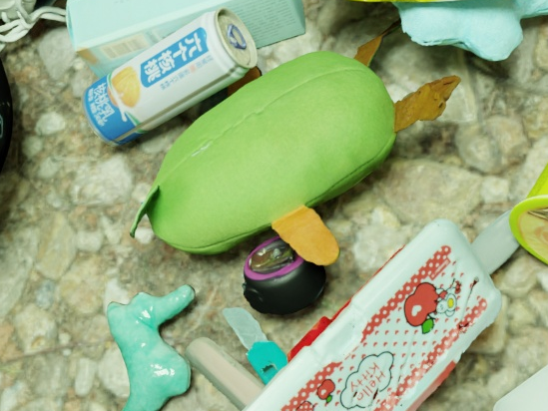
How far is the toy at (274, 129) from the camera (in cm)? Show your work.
Edges: (393, 22), (230, 248)
Real size ≈ 20.1 cm
Apparent size = √((393 - 230)² + (248 - 22)²) = 279 px
Focal length ≈ 920 px
Distance from the camera = focal length × real size / apparent size = 920 × 20.1 / 279 = 66.3 cm
